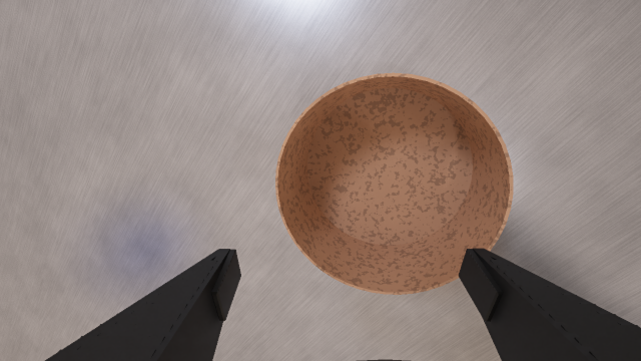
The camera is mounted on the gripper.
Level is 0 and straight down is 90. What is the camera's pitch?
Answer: Around 69°.
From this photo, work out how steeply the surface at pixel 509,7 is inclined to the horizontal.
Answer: Around 0°.
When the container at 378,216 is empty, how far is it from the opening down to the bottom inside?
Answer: Around 5.4 cm.
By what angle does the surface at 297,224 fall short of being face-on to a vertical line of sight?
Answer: Around 90°.
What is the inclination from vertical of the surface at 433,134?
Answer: Around 90°.
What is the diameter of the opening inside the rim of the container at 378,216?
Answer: Around 11.6 cm.
